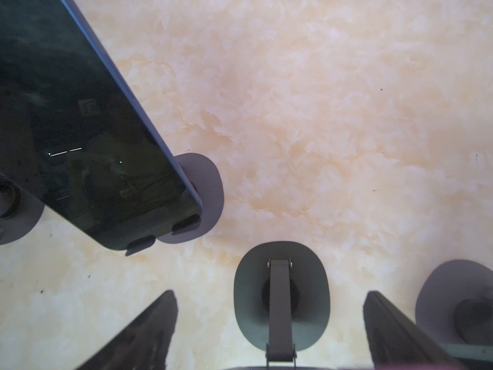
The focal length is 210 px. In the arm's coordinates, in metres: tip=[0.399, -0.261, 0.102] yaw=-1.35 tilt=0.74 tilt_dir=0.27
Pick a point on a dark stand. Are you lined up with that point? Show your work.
Dark stand: pixel (280, 298)
Spot straight below the gripper: (271, 281)
Offset right in the image: about 0.006 m
Offset up in the image: about -0.009 m
Image right, in the arm's axes = (cos(yaw), sin(yaw)) = (cos(-1.35), sin(-1.35)) = (0.219, -0.976)
Image up, in the arm's axes = (-sin(yaw), cos(yaw)) = (0.976, 0.219)
Move = offset right * image right + offset up * image up = 0.006 * (0.219, -0.976) + (-0.009) * (0.976, 0.219) = (-0.007, -0.008) m
New position = tip + move = (0.399, -0.261) + (-0.007, -0.008) = (0.392, -0.269) m
Distance to move = sqrt((-0.007)^2 + (-0.008)^2) = 0.011 m
Lined up (within 0.02 m)? 0.011 < 0.02, so yes
